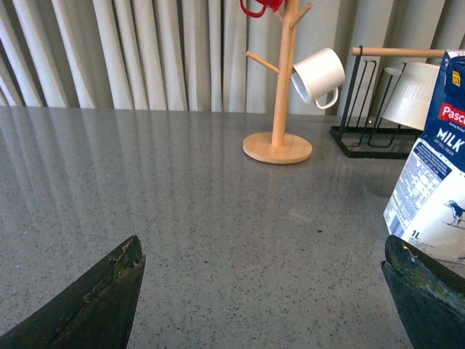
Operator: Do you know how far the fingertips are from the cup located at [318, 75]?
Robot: 423 millimeters
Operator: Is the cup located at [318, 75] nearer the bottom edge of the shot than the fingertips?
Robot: No
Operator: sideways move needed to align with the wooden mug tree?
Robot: Right 74 millimeters
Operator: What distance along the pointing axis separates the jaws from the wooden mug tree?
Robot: 411 millimeters
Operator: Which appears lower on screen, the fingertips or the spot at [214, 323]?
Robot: The spot at [214, 323]
